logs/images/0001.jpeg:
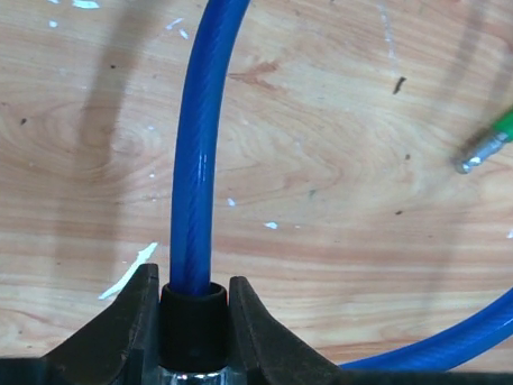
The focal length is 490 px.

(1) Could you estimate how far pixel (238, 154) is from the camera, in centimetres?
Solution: Estimated at 21.5 centimetres.
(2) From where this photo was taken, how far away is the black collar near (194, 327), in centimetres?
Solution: Somewhere near 12.0 centimetres.
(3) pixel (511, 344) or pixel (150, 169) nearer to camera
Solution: pixel (150, 169)
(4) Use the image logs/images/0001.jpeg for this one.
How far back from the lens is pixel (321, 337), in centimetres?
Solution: 27.6 centimetres, roughly.
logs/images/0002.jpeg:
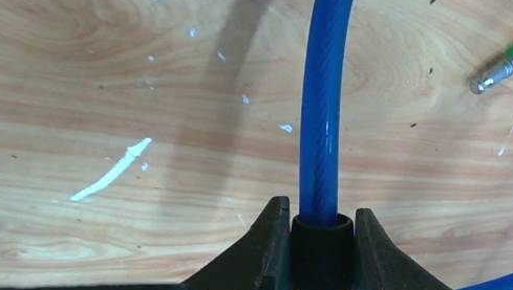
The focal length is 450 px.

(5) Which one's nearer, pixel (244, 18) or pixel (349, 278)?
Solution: Pixel (349, 278) is in front.
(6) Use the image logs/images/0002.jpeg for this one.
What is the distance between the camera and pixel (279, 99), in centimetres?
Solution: Close to 18.9 centimetres.
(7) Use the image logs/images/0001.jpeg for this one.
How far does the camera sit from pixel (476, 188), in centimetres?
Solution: 30.4 centimetres from the camera.
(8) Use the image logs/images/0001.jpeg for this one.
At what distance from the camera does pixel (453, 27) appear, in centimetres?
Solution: It's about 25.7 centimetres away.
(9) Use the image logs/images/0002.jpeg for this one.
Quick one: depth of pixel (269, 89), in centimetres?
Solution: The depth is 18.5 centimetres.
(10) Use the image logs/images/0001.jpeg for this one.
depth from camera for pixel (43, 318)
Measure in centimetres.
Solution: It's 19.0 centimetres away.
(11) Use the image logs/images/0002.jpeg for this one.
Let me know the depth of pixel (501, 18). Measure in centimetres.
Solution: Pixel (501, 18) sits about 23.1 centimetres away.
